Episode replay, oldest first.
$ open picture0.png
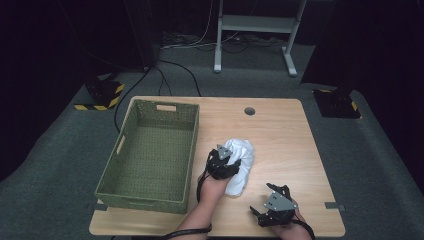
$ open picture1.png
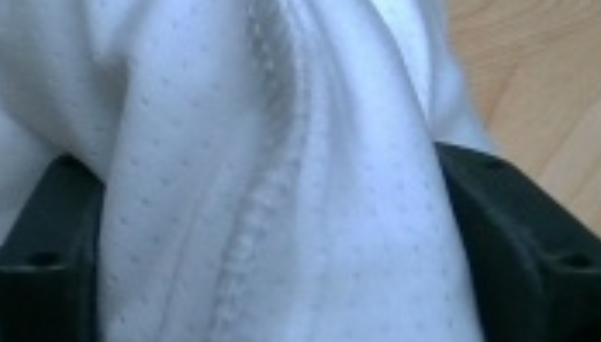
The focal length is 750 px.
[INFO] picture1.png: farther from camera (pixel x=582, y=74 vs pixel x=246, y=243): Pixel x=582, y=74.
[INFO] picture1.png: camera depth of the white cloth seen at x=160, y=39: 82 millimeters.
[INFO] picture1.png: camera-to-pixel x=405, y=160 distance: 83 millimeters.
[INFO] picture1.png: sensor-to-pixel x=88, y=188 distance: 88 millimeters.
